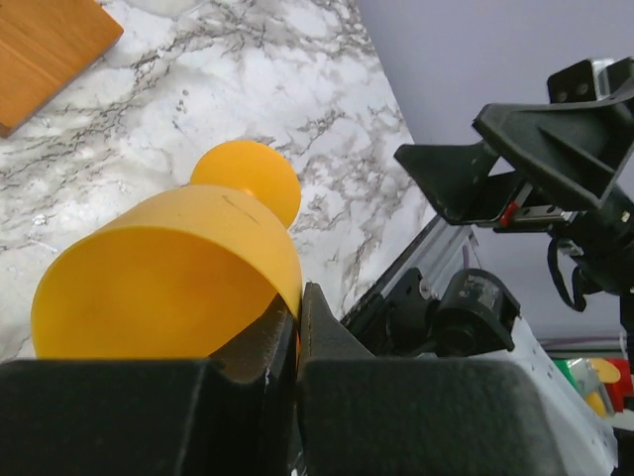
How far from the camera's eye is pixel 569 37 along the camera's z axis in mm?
500

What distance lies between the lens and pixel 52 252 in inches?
9.90

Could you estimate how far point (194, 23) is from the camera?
14.49 inches

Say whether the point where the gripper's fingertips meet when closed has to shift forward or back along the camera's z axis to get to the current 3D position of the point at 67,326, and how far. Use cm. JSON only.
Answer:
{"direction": "back", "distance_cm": 2.4}

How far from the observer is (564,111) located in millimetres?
213

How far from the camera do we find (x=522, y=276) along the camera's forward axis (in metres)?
0.696

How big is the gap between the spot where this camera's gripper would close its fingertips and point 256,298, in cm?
2.5

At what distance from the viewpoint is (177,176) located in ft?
1.068

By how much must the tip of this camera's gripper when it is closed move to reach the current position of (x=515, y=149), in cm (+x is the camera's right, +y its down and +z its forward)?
(11.2, -6.9, 5.9)

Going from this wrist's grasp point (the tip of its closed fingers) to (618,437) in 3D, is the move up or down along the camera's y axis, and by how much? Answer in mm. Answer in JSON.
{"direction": "down", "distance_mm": 201}

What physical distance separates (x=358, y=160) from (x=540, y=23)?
0.303 m

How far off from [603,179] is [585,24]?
40.8 centimetres

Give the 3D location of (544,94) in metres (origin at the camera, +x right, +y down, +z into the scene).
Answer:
(0.318, -0.210, 0.545)

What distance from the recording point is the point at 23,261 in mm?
239

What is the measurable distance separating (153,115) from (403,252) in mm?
366

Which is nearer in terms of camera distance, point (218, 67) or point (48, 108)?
point (48, 108)

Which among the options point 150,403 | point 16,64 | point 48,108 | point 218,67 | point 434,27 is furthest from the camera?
point 434,27

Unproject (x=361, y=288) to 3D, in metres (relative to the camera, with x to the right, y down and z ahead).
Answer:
(0.049, 0.055, 0.470)

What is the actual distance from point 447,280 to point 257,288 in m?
0.516

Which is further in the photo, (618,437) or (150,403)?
(618,437)

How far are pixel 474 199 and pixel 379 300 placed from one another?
205 mm

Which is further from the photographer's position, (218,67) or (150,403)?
(218,67)

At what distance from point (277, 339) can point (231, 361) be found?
1.6cm

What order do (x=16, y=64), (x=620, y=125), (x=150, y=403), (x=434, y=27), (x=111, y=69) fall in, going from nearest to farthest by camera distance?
(x=150, y=403) < (x=620, y=125) < (x=16, y=64) < (x=111, y=69) < (x=434, y=27)

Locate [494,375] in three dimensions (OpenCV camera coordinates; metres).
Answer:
(0.015, 0.011, 0.033)

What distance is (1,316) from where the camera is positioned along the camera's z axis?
22.7 centimetres

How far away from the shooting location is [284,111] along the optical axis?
433 mm
